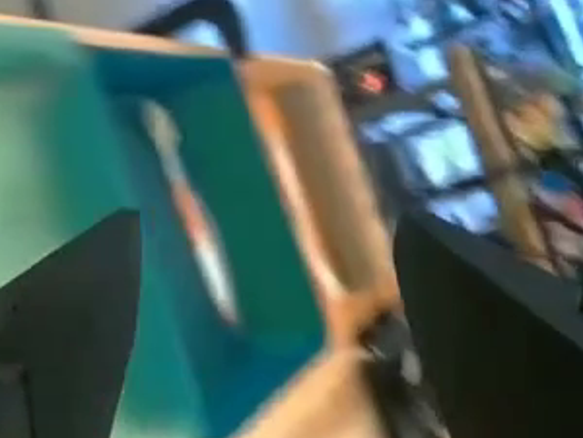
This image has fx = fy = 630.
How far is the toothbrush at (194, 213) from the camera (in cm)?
51.5
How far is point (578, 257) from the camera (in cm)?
186.2
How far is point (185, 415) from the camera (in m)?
0.36
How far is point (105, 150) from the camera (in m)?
0.38
